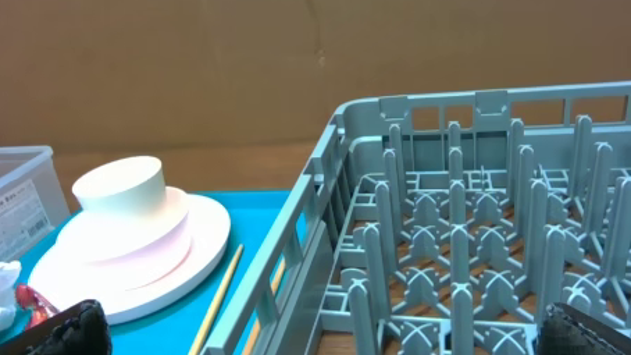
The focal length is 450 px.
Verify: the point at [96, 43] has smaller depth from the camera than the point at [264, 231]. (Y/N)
N.
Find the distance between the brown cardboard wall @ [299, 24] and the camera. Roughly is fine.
0.57 meters.
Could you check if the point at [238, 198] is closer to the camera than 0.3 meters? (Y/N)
N.
